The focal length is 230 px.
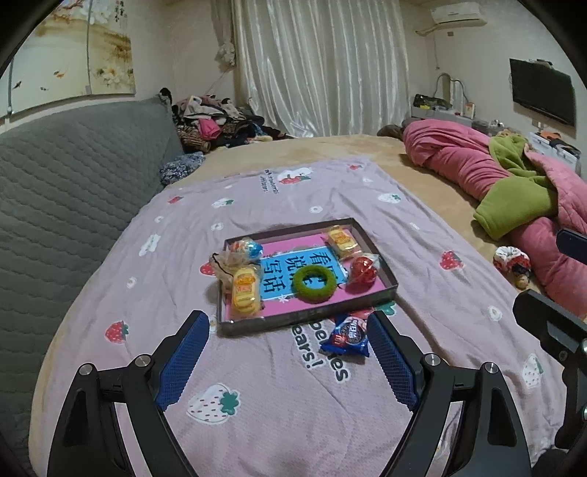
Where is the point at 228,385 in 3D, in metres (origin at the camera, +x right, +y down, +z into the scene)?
(-0.085, 0.185, 0.266)

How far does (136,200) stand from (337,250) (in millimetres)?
908

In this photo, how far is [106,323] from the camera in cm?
33.8

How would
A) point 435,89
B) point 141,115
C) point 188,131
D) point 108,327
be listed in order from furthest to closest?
point 435,89 → point 188,131 → point 141,115 → point 108,327

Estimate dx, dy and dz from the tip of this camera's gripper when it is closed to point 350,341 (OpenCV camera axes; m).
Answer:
(0.083, 0.087, 0.155)

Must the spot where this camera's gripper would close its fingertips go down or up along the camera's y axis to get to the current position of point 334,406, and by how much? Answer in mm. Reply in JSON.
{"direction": "down", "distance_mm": 156}

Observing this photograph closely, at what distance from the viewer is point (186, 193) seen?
2.673ft

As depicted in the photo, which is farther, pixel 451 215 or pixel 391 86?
pixel 391 86

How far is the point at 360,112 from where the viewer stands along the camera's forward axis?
2.316 meters

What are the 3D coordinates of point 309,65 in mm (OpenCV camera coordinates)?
(209, -2053, 1870)

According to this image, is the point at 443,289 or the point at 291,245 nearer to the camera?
the point at 443,289

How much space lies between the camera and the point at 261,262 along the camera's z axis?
1.548 feet

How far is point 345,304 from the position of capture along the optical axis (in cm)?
34.3

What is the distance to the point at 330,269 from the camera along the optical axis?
435mm

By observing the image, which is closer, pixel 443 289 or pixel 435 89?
pixel 443 289

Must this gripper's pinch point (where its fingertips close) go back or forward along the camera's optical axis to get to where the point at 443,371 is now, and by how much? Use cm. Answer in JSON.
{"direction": "back", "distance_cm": 7.0}

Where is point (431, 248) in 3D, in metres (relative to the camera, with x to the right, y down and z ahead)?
(0.313, -0.007, 0.432)

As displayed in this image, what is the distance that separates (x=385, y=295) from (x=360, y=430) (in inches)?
8.71

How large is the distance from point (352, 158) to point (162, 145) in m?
1.123

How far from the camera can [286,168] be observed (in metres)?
0.897

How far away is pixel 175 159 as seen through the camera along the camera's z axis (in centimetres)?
128.0

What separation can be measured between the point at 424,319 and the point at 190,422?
0.370 m

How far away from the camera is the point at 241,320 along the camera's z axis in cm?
32.7

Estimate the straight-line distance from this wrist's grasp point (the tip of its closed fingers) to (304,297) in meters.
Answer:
0.252

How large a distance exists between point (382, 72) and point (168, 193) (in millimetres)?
2879

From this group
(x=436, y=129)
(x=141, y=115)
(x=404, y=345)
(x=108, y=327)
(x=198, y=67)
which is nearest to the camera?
(x=404, y=345)

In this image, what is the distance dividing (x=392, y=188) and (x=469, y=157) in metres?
0.363
